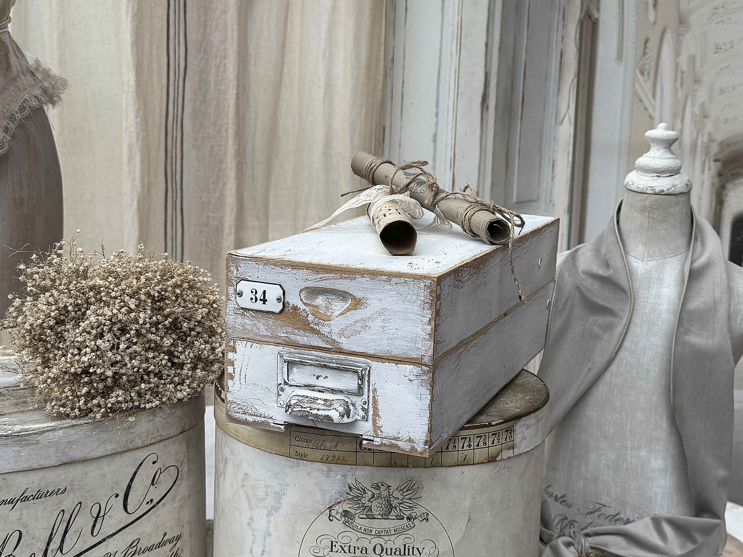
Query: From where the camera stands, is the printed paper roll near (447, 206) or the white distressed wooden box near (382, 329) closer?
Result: white distressed wooden box
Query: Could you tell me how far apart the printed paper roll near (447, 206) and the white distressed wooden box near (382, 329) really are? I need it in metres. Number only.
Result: 0.23
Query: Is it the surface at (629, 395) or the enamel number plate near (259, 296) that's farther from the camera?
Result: surface at (629, 395)
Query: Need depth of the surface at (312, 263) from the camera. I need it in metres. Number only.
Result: 1.05
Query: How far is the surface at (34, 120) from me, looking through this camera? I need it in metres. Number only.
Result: 1.40
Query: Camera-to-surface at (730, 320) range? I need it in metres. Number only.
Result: 1.34
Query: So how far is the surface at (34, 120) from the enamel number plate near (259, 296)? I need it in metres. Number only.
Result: 0.52
